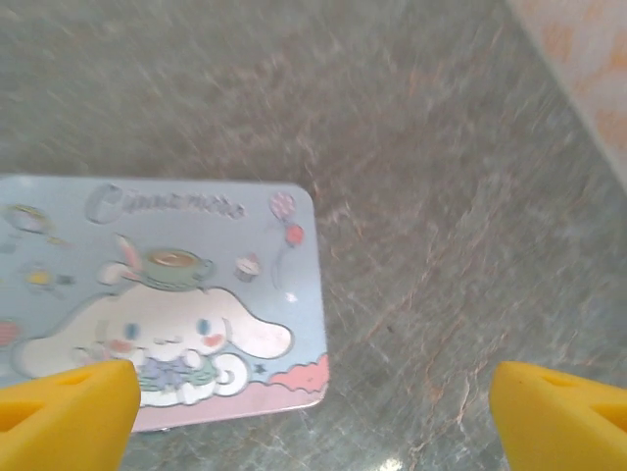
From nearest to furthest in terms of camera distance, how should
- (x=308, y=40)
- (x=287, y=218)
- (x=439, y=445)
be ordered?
1. (x=287, y=218)
2. (x=439, y=445)
3. (x=308, y=40)

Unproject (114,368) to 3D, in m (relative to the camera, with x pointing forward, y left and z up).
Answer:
(0.086, 0.044, -0.030)

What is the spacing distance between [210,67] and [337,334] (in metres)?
0.251

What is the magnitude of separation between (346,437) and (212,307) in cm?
15.1

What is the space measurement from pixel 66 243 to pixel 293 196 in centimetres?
12.4

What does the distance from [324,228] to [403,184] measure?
92 millimetres

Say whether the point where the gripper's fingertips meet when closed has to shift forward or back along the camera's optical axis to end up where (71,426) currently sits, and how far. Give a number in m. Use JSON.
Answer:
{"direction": "back", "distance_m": 0.023}

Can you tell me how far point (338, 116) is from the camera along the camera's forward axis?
0.358 m

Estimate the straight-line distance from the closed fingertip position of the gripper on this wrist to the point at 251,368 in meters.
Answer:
0.118

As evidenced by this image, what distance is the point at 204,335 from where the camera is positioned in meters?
0.200

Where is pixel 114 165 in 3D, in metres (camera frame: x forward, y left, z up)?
(0.287, 0.146, 0.053)

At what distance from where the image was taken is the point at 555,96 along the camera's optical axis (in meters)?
0.459

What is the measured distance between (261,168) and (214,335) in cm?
16.1

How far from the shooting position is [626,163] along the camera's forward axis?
0.510 meters

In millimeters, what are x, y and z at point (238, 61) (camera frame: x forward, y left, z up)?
(346, 63, 158)

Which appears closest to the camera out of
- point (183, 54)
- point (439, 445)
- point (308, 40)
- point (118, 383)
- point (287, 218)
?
point (118, 383)

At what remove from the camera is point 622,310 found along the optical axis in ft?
1.271

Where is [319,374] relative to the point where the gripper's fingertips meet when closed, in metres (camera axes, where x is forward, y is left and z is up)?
(0.117, -0.005, -0.041)

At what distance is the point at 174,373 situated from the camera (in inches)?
7.50

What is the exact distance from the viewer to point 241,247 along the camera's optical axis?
21.8 cm

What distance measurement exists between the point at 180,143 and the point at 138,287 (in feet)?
0.490

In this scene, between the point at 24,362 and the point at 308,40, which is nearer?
the point at 24,362

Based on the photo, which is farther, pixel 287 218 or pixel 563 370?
pixel 563 370

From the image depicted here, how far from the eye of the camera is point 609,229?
1.370 ft

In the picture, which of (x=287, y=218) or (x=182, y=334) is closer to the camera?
(x=182, y=334)

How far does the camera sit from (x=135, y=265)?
7.85 inches

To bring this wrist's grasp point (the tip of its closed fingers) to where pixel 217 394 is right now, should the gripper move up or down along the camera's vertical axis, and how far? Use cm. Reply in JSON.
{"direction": "down", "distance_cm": 4.5}
